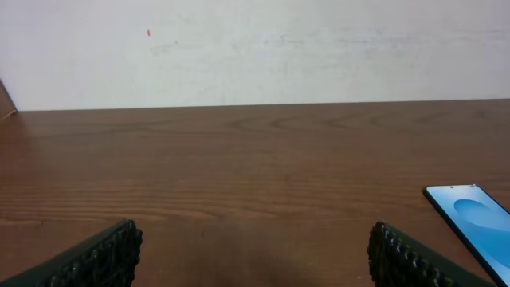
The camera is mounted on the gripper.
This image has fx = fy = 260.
Prompt: How much more must the gripper move forward for its fingers to be level with the phone at column 475, row 215? Use a full sentence.
Response: The forward distance from the fingertips along the gripper's pointing direction to the phone at column 475, row 215 is 16.5 centimeters.

Prompt: From the jaws, how far left or right is the phone at column 475, row 215? Use a full sentence.
Response: The side offset from the fingertips to the phone at column 475, row 215 works out to 25.9 centimeters right.

